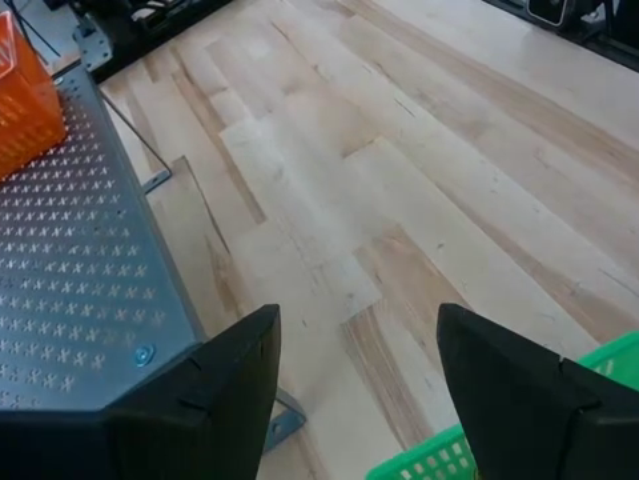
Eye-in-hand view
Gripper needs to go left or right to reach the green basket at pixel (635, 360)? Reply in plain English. Relative to my fingers, the green basket at pixel (635, 360) is on my right.
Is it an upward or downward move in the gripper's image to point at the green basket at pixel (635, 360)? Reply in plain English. To be aimed dead at the green basket at pixel (635, 360), I should move in my camera view down.
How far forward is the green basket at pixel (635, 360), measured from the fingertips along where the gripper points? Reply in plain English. Projected onto the approach axis, the distance from the fingertips to the green basket at pixel (635, 360) comes to 7.6 centimeters.
